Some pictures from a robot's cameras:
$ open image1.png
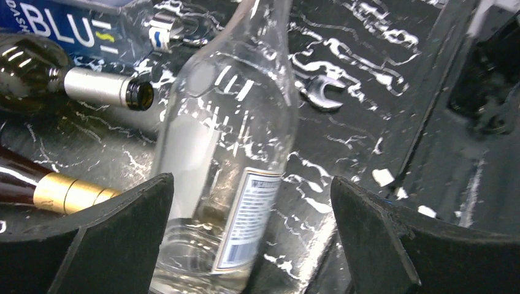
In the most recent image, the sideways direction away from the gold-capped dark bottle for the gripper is right.
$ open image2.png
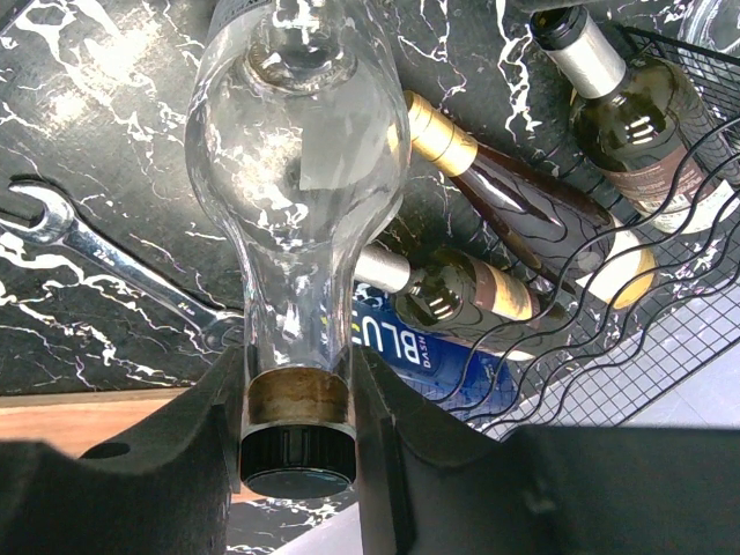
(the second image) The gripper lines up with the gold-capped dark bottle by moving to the right.
